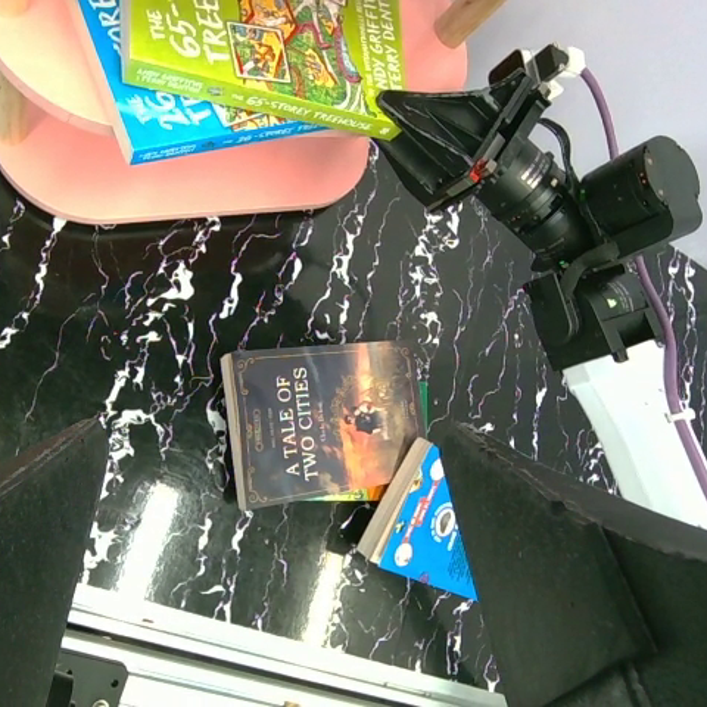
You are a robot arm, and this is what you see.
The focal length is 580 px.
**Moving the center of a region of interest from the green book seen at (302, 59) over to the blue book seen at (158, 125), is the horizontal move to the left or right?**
left

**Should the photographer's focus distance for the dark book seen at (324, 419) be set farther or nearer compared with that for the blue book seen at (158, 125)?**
farther

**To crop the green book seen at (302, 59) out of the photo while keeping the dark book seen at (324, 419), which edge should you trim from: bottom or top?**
top

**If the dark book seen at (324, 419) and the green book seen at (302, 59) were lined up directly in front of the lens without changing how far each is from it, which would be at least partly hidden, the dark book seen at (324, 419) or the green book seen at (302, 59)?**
the dark book

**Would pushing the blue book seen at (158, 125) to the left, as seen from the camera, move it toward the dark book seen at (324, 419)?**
no

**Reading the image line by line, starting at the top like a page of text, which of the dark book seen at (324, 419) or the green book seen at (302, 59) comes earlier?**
the green book

